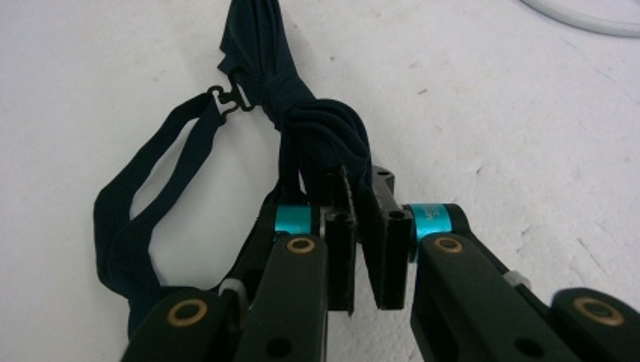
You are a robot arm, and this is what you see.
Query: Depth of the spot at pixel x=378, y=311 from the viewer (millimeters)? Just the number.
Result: 111
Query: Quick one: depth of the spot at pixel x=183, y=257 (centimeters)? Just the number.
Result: 12.4
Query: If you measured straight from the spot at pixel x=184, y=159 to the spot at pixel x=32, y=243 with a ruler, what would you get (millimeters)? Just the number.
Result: 71
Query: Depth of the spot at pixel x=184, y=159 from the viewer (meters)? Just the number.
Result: 0.119
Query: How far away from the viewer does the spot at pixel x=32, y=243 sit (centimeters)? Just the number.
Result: 12.7
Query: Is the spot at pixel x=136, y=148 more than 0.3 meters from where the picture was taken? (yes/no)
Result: no
